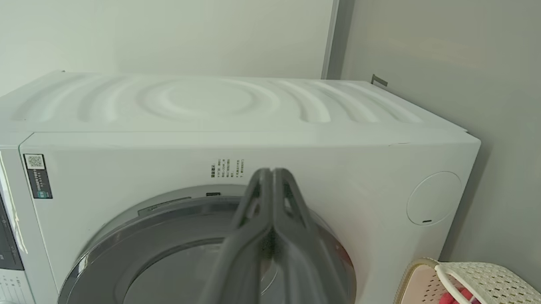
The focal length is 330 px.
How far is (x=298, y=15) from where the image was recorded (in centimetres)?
78.8

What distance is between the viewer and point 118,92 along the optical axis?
1.525ft

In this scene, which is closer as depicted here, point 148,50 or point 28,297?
point 28,297

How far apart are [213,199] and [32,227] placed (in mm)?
193

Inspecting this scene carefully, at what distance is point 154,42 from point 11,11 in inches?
11.12

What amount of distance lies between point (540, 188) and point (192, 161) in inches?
16.07

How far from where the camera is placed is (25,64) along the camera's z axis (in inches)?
26.02

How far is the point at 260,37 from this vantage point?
77.2 centimetres

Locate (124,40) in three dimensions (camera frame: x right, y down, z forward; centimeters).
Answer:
(-31.3, -23.9, 68.4)

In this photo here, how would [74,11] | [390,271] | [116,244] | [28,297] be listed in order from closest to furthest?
1. [116,244]
2. [28,297]
3. [390,271]
4. [74,11]

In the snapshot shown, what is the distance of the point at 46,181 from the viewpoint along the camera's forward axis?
1.021 ft

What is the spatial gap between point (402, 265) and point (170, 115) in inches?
15.66

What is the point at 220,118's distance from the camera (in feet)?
1.33

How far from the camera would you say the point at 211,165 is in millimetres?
343

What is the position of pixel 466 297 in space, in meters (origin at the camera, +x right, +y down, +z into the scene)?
(0.248, 0.185, 0.418)

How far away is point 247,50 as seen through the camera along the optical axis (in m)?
0.78

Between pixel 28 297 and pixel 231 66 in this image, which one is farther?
pixel 231 66

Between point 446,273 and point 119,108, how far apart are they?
0.46m

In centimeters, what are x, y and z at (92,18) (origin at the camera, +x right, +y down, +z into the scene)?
(-36.9, -27.7, 65.2)

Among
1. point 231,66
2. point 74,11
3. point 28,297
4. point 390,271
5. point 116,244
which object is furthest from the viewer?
point 231,66

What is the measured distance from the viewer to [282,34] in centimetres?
79.0

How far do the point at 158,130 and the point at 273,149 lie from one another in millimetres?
129

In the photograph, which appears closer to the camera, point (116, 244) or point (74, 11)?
point (116, 244)
